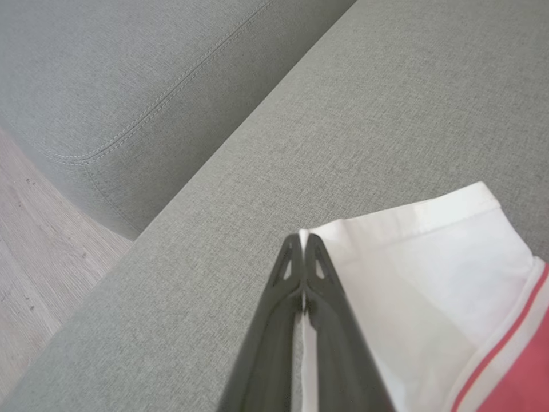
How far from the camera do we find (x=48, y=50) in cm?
38.5

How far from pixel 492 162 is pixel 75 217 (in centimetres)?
85.8

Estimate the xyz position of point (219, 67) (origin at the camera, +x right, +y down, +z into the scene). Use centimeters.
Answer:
(-6.9, -17.4, 36.3)

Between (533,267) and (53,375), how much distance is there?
1.013 feet

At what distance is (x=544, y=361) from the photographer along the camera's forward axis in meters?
0.10

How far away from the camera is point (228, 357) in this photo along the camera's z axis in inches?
6.21

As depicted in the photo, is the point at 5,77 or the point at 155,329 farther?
the point at 5,77

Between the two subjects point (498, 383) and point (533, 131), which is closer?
point (498, 383)

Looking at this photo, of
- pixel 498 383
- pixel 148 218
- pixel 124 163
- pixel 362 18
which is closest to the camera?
pixel 498 383

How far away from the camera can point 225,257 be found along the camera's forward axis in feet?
0.62

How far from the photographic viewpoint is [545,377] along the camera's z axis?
102 mm

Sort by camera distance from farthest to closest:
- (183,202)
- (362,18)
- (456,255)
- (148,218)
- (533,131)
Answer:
(148,218) > (362,18) > (183,202) > (533,131) > (456,255)

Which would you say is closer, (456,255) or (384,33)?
(456,255)

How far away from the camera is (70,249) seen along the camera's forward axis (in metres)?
0.70

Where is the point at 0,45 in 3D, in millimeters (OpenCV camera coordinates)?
(-407, -239, 435)

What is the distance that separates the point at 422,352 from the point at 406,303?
24 millimetres

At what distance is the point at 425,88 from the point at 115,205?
360mm

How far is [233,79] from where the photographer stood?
1.230ft

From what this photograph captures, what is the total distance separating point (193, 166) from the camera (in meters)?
0.38

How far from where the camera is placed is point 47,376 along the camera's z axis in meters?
0.20

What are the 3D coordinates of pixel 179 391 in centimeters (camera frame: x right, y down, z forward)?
(-5.4, 10.6, 15.8)

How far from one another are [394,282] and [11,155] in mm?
1170

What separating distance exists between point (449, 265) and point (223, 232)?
143 millimetres
